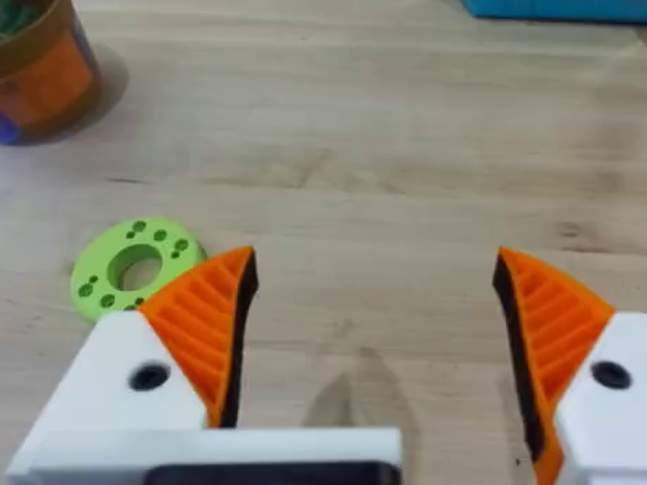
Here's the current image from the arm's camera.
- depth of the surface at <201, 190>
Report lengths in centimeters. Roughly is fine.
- 33 cm
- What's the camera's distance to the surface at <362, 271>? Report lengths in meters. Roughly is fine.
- 0.29 m
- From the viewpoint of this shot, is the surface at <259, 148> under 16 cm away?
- no
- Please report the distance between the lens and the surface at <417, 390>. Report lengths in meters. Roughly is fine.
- 0.25 m
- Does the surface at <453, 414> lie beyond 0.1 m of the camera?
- yes
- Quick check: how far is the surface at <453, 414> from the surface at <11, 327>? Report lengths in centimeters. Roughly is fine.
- 23 cm
